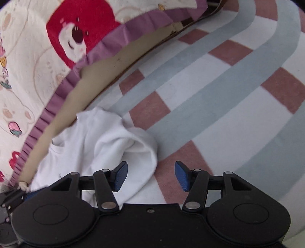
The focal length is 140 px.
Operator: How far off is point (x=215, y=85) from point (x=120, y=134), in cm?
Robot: I'd say 16.7 cm.
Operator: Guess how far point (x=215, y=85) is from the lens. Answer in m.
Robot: Looks like 0.201 m.
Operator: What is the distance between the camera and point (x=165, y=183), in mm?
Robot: About 180 mm from the camera.
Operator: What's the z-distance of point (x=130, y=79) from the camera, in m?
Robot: Maybe 0.347 m.
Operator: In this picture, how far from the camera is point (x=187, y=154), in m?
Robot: I'd estimate 0.181 m.
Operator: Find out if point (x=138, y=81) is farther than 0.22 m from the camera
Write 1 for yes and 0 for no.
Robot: 1
